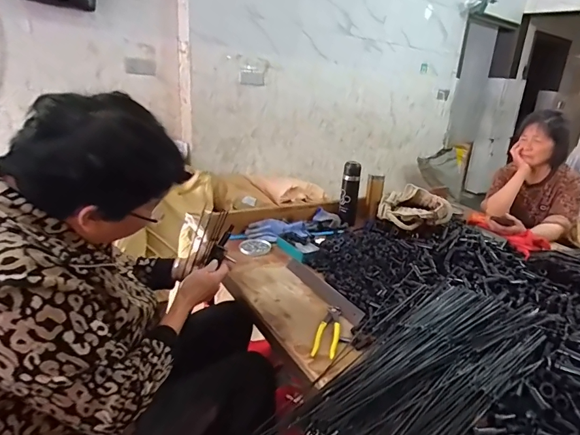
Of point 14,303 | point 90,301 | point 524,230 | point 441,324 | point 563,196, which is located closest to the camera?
point 14,303

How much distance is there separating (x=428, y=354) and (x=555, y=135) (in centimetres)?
111.0

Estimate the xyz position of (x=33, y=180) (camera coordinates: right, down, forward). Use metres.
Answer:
(-0.346, -0.051, 0.595)

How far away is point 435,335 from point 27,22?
96.33 inches

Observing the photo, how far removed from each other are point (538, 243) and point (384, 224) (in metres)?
0.515

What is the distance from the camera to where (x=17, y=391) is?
60.1 cm

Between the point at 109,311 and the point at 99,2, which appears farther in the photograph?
the point at 99,2

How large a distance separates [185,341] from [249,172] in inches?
76.96

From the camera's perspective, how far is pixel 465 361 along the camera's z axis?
2.247ft

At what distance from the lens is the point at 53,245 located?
0.614 meters

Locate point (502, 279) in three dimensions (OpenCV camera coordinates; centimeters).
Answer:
(55.3, 16.3, 92.5)

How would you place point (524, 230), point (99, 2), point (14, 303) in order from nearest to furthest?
point (14, 303) < point (524, 230) < point (99, 2)

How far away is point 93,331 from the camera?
636 millimetres

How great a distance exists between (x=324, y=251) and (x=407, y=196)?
379 millimetres

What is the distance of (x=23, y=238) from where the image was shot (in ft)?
1.979

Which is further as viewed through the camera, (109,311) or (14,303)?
(109,311)

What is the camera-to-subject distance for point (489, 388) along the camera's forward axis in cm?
62.7

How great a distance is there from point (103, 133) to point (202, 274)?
1.321 ft

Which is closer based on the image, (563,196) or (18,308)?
(18,308)

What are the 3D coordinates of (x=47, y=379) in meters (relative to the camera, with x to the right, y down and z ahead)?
(-0.327, 0.223, 0.596)

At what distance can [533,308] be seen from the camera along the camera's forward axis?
2.620 ft

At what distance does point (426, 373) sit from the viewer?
66.4 centimetres

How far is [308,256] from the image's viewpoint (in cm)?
109.0
